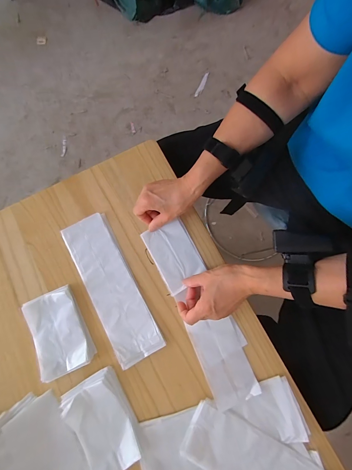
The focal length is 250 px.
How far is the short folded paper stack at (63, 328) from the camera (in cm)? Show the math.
Opposite edges: (39, 296), (71, 372)
Physical size ~ 13.9 cm
Size in pixels = sqrt((71 - 39)**2 + (372 - 296)**2) = 82 px
Depth = focal length * physical size / size in pixels = 250 * 13.9 / 82 = 42.4 cm
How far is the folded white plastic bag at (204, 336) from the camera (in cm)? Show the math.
Opposite edges: (165, 225), (243, 400)
Physical size ~ 33.3 cm
Size in pixels = sqrt((243 - 165)**2 + (400 - 225)**2) = 192 px
Depth = focal length * physical size / size in pixels = 250 * 33.3 / 192 = 43.4 cm
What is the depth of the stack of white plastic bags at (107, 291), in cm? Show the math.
Opposite edges: (82, 219), (145, 357)
Physical size ~ 27.1 cm
Size in pixels = sqrt((145 - 82)**2 + (357 - 219)**2) = 152 px
Depth = focal length * physical size / size in pixels = 250 * 27.1 / 152 = 44.6 cm
